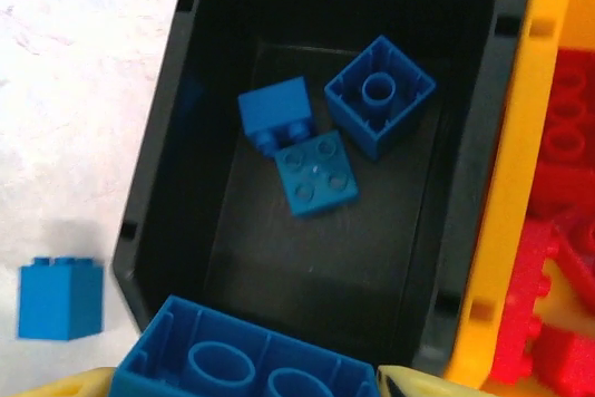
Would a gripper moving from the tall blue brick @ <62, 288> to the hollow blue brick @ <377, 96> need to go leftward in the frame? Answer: no
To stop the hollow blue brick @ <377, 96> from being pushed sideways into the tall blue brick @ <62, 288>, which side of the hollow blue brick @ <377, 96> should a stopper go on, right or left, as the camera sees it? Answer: left
